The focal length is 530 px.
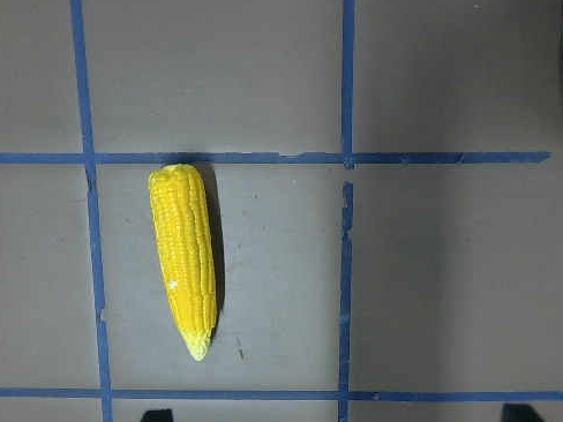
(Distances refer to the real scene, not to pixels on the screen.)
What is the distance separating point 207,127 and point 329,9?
0.491ft

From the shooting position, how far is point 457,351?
0.522m

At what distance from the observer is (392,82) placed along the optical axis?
0.481m

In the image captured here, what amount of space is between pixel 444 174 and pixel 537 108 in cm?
9.9

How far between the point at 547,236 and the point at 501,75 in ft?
0.514

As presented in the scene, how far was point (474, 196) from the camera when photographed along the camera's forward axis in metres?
0.495

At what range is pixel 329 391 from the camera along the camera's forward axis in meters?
0.534

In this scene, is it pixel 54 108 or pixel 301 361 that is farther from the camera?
pixel 301 361

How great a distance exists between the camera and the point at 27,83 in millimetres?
492

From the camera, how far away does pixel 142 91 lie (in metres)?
0.491

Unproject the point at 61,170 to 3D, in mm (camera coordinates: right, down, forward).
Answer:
(-205, -38, 505)

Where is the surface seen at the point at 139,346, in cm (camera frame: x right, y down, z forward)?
(-14.2, 13.6, 53.3)

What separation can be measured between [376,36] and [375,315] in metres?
0.260

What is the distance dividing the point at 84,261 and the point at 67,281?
0.092 ft

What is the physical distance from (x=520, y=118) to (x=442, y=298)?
18.1 cm

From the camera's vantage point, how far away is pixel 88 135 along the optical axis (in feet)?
1.638

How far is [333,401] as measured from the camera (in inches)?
21.08

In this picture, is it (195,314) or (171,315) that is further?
(171,315)

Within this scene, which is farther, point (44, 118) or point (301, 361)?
point (301, 361)

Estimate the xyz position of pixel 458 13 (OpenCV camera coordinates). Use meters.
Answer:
(0.154, -0.172, 0.469)

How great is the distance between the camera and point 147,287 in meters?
0.523
